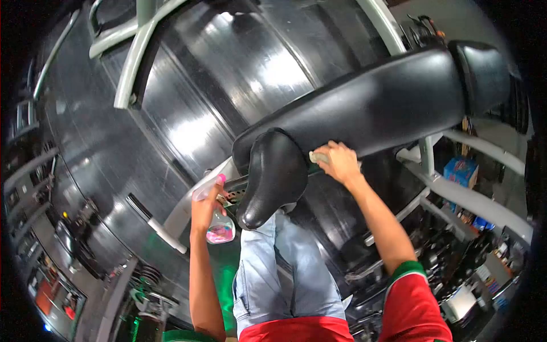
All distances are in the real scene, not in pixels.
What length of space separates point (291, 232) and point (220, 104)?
0.68 meters

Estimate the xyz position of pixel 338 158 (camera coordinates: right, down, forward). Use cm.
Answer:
(16.4, -5.2, 41.0)

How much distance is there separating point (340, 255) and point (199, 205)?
1352 millimetres

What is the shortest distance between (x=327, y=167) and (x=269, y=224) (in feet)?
1.20

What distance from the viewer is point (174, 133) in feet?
2.61

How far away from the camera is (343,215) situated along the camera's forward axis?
3.721ft

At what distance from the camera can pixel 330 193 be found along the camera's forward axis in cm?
104.8

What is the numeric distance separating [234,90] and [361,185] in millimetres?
708

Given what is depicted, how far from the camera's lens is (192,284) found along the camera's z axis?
28.6cm

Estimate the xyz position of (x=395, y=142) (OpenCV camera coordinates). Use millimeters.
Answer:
(370, -111, 419)

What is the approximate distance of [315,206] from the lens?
108.0 centimetres

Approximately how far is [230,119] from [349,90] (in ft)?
1.93

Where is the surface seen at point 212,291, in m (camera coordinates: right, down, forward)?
(-0.124, 0.233, 0.295)

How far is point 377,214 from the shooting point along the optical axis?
1.016 ft

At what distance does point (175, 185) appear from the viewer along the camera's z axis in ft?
2.98

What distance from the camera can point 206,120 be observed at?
2.602 ft

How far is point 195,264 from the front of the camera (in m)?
0.30

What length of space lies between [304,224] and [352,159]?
771 mm
